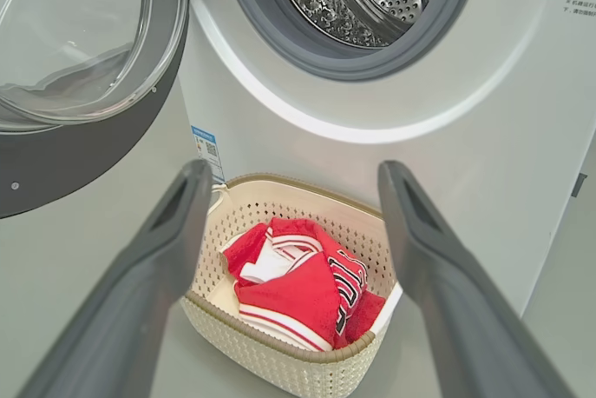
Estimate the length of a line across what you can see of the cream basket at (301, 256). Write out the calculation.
True size ≈ 25.0 cm
Edge pixels: (254, 373), (328, 193)
Size in the image = sqrt((328 - 254)^2 + (373 - 193)^2) = 195 px
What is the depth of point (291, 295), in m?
0.507
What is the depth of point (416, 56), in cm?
45.6
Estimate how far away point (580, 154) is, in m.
0.384
